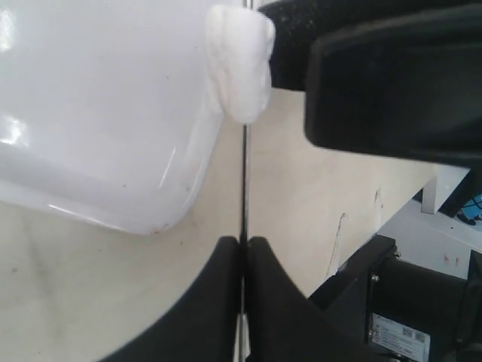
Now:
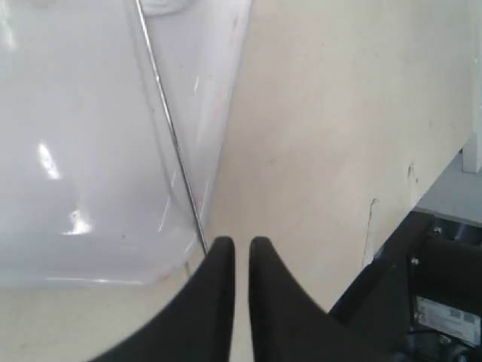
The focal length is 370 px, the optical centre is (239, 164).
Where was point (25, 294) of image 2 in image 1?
[30, 215]
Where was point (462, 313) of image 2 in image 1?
[413, 332]
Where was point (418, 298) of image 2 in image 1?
[374, 315]
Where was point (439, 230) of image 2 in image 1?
[398, 254]
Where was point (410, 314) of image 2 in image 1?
[365, 331]
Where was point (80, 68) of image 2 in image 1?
[116, 19]
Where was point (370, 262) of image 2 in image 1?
[334, 274]
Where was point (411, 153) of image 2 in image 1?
[379, 179]
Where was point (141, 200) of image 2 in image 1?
[146, 155]
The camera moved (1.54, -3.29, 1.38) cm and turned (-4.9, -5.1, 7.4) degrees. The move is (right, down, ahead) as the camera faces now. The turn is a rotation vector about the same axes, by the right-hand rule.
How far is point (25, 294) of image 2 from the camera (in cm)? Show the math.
Same point in image 1: (30, 215)
Lens distortion: small
With the camera's turn undone = (30, 215) rotated by (4.9, 5.1, -7.4) degrees = (79, 205)
Parallax in y = 205 - 294 = -89 px
Pixels from centre = 205 - 164 = 41 px
Depth = (focal length * move down - pixels from centre * move ahead) / parallax = (370 * (-3.29) - 41 * 1.38) / (-89) = (-1217.3 - 56.58) / (-89) = -1273.88 / (-89) = 14.3 cm
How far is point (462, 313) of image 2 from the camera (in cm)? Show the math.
Same point in image 1: (413, 332)
Lens distortion: small
With the camera's turn undone = (413, 332) rotated by (4.9, 5.1, -7.4) degrees = (467, 276)
Parallax in y = 276 - 313 = -37 px
Pixels from centre = 276 - 164 = 112 px
Depth = (focal length * move down - pixels from centre * move ahead) / parallax = (370 * (-3.29) - 112 * 1.38) / (-37) = (-1217.3 - 154.56) / (-37) = -1371.86 / (-37) = 37.1 cm
